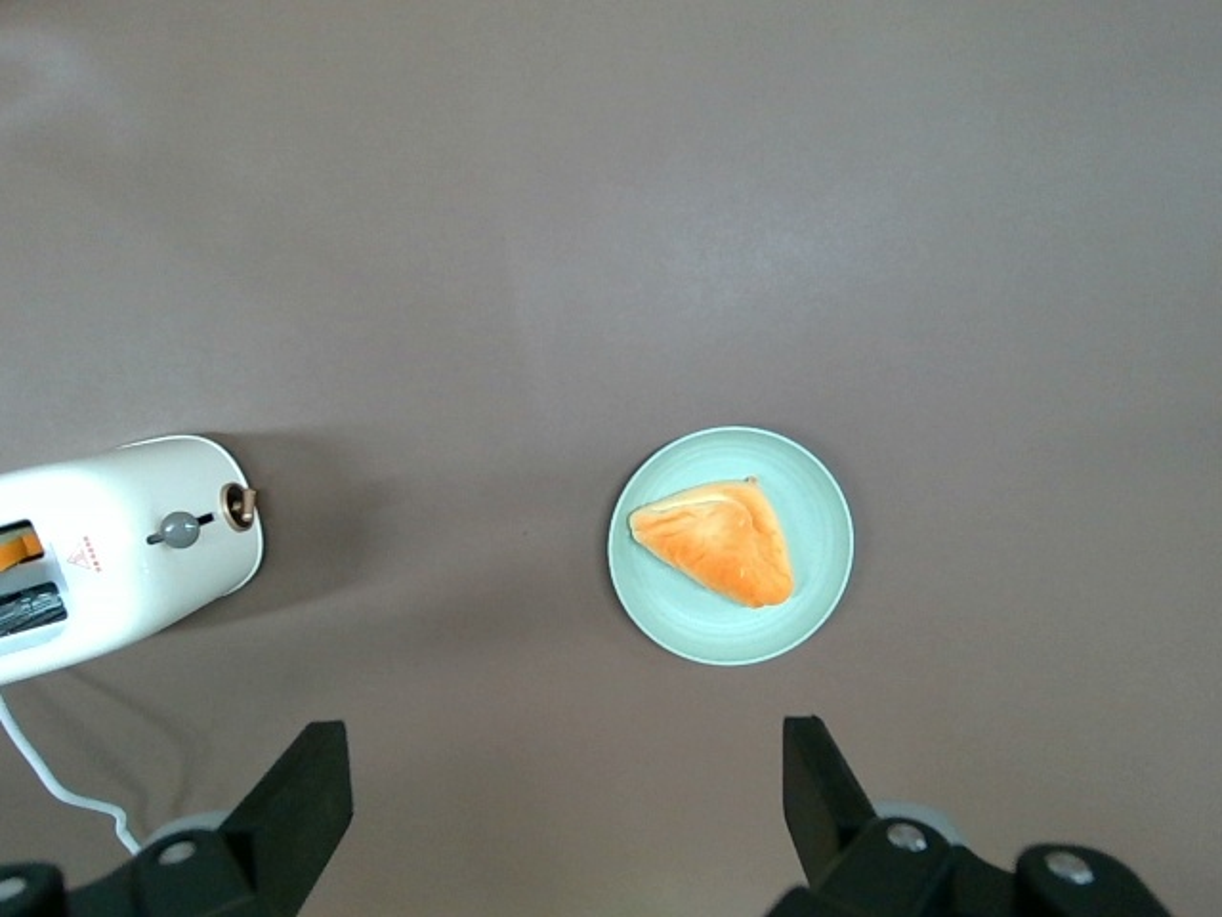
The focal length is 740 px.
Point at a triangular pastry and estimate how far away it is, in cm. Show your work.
Pixel: (720, 541)
Edges: (692, 488), (728, 596)
Apparent size = sqrt((728 - 692)**2 + (596 - 488)**2) = 114 px
True size ~ 9.2 cm
Distance from the camera = focal length * true size / apparent size = 740 * 9.2 / 114 = 59.7 cm
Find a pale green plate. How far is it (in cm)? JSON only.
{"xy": [821, 501], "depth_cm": 60.4}
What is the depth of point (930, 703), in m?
0.64
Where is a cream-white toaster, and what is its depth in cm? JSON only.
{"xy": [115, 554], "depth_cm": 45.2}
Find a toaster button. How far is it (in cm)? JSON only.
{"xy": [182, 533], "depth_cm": 46.9}
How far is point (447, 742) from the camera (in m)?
0.64
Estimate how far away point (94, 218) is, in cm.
58.0
